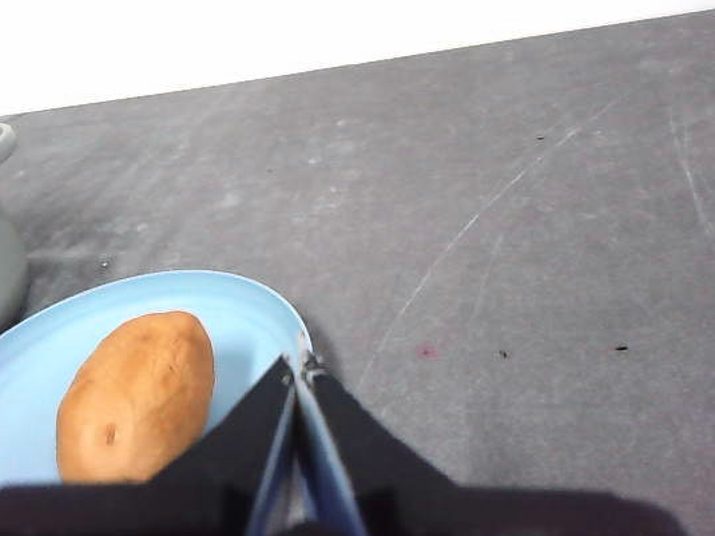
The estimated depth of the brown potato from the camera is 0.244 meters.
